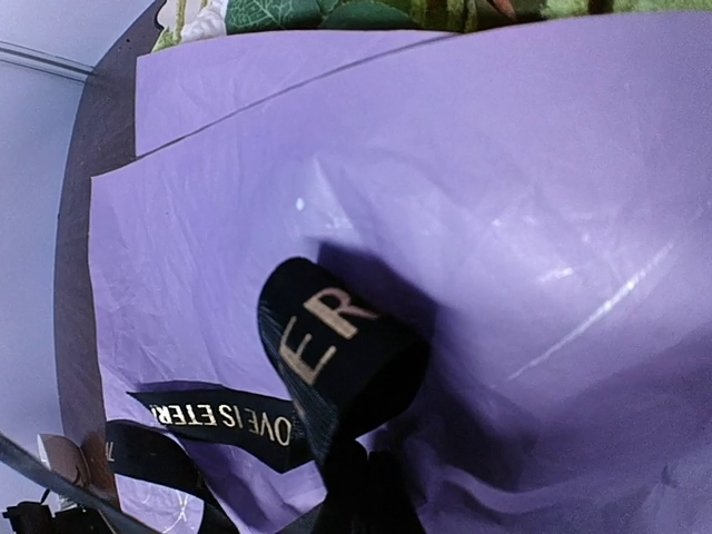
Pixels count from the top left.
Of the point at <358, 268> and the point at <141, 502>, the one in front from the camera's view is the point at <358, 268>.
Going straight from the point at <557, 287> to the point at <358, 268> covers 4.4 centimetres.
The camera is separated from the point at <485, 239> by 6.9 centimetres.
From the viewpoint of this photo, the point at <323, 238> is 9.1 centimetres away.
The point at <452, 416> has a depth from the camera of 7.7 centimetres.
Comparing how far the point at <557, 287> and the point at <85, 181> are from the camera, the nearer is the point at <557, 287>.
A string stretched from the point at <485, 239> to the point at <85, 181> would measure 51.6 centimetres.
